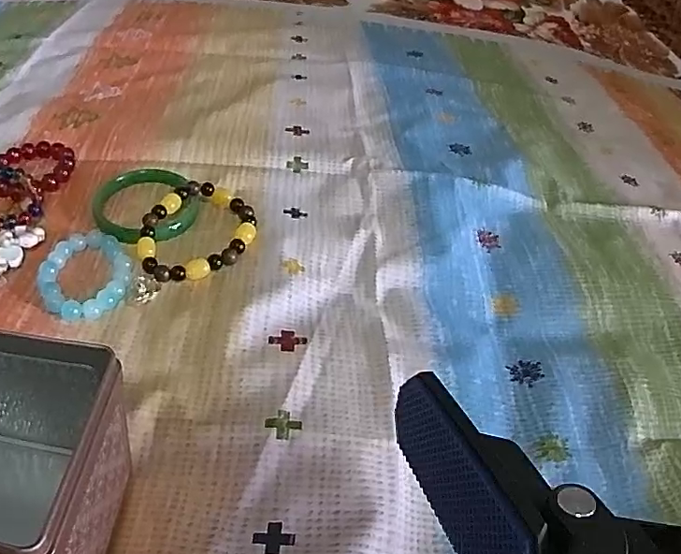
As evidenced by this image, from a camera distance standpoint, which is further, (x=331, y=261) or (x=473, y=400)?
(x=331, y=261)

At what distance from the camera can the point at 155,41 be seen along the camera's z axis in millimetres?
591

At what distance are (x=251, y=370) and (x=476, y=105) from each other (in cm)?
41.1

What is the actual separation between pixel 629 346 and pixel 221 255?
27.3cm

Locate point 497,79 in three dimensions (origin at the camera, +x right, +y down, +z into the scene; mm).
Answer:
(199, -227, 648)

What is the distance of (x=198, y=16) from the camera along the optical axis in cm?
66.1

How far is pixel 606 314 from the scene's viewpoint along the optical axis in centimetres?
36.6

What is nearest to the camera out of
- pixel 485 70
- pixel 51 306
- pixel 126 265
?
pixel 51 306

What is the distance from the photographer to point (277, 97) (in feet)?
1.688

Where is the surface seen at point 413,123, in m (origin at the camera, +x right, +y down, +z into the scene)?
(0.072, -0.137, 0.515)

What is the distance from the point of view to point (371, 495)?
9.23 inches

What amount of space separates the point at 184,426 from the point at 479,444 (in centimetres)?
18.9

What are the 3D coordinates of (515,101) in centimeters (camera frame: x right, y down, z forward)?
(20.5, -18.7, 60.6)

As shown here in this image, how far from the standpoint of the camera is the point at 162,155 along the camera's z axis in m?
0.419

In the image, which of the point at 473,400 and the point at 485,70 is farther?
the point at 485,70

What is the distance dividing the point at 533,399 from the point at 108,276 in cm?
25.6

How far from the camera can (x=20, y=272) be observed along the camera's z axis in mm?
307

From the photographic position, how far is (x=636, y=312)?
37.2 centimetres

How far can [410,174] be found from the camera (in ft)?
1.417

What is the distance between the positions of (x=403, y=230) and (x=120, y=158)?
0.721 ft

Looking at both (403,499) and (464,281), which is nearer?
(403,499)

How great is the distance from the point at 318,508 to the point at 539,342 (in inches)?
7.16

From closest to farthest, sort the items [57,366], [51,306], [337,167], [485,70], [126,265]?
[57,366]
[51,306]
[126,265]
[337,167]
[485,70]
